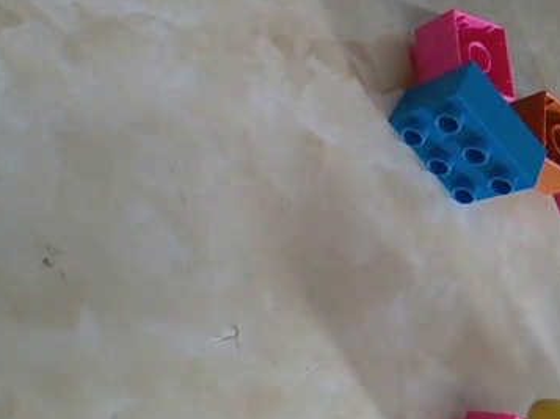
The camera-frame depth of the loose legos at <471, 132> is 22 cm.
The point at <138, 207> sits 17 cm from the camera.
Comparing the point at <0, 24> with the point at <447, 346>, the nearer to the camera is the point at <0, 24>.
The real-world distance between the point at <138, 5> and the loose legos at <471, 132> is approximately 12 cm.
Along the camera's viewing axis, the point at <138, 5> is 18 cm out.
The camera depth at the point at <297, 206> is 21 cm.
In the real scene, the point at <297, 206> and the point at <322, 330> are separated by 4 cm, point to point.
